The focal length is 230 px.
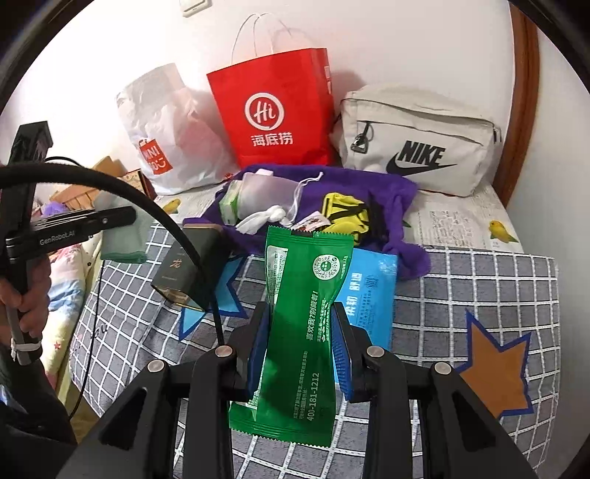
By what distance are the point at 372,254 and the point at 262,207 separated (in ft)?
0.69

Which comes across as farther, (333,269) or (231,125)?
(231,125)

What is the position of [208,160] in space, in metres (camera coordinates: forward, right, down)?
(0.472, -0.214, -0.212)

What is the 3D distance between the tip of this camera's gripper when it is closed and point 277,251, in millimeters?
40

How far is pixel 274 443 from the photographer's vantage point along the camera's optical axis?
0.590ft

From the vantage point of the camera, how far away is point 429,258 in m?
0.28

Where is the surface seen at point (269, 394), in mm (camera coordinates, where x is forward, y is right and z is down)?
(93, -15, 69)

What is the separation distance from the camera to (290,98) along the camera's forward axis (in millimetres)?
352

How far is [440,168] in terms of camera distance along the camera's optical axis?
0.35 metres

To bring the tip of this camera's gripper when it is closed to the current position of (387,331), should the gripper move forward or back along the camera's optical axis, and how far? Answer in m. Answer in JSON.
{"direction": "forward", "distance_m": 0.064}

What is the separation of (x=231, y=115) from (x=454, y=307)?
53.2 centimetres

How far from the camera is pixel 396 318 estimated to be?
25.1 centimetres

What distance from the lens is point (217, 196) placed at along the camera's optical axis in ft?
1.40

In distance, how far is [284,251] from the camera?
137 millimetres

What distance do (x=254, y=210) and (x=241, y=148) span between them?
0.20 metres

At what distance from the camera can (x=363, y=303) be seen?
213mm

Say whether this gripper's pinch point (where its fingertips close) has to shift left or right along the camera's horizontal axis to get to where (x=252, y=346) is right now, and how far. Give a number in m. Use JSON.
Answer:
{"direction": "left", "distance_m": 0.020}

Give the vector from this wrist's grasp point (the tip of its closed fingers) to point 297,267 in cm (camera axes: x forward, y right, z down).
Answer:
(0.3, -0.3, -2.7)

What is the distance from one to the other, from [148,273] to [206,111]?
0.47 meters

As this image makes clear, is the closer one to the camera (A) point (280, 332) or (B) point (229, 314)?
(A) point (280, 332)

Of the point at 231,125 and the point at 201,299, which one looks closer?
the point at 201,299

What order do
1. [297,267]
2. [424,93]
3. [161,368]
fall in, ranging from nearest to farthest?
[161,368]
[297,267]
[424,93]

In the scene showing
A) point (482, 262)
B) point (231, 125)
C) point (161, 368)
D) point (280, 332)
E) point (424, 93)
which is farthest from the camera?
point (231, 125)

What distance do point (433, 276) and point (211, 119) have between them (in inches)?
24.61

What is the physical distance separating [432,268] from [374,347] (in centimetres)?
25.5

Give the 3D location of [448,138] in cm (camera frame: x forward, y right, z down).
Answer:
(31.9, 27.8, -21.0)

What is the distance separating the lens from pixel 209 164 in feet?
1.57
